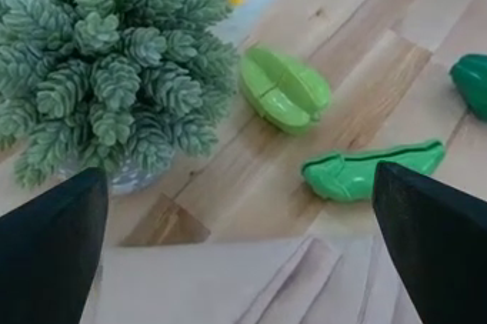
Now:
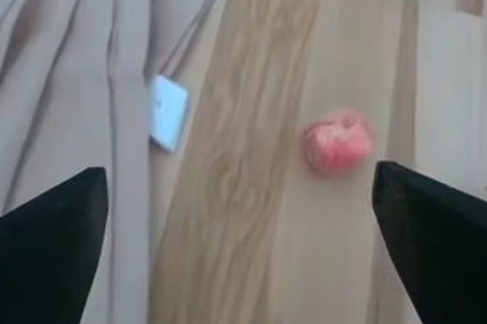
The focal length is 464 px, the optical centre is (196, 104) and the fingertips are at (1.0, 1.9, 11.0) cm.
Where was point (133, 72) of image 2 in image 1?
out of view
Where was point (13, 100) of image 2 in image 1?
out of view
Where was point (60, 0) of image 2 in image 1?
[326, 258]
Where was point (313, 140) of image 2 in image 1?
out of view
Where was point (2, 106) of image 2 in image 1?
out of view
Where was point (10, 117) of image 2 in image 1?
out of view
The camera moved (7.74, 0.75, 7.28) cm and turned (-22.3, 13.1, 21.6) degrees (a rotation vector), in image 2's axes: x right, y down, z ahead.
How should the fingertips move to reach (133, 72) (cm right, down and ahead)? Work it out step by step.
In image 1: out of view, so can't triangulate
Depth ≈ 19.4 cm
Right of the camera = (x - centre x) × depth / focal length = (133 - 196) × 19.4 / 464 = -2.6 cm
Down from the camera = (y - centre y) × depth / focal length = (72 - 104) × 19.4 / 464 = -1.3 cm
Offset = (right, down, depth) - fingertips = (-2.6, -1.3, 19.4) - (1.0, 1.9, 11.0) = (-3.6, -3.2, 8.4) cm
Between the fingers? no
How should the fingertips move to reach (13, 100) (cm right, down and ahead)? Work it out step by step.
In image 1: out of view, so can't triangulate
Depth ≈ 18.4 cm
Right of the camera = (x - centre x) × depth / focal length = (13 - 196) × 18.4 / 464 = -7.3 cm
Down from the camera = (y - centre y) × depth / focal length = (100 - 104) × 18.4 / 464 = -0.2 cm
Offset = (right, down, depth) - fingertips = (-7.3, -0.2, 18.4) - (1.0, 1.9, 11.0) = (-8.3, -2.1, 7.4) cm
Between the fingers? no
